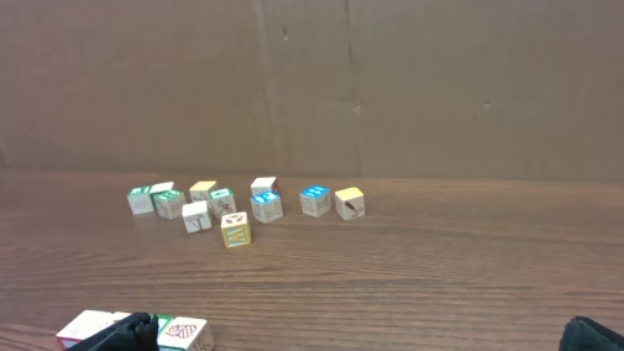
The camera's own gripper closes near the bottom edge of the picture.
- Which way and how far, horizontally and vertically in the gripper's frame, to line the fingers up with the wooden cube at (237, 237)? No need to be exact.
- The gripper should go 6 inches left and 7 inches down.
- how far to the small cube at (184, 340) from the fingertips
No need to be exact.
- About 11 inches straight-line.
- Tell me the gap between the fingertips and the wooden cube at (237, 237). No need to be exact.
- Around 17 inches, I'd say.
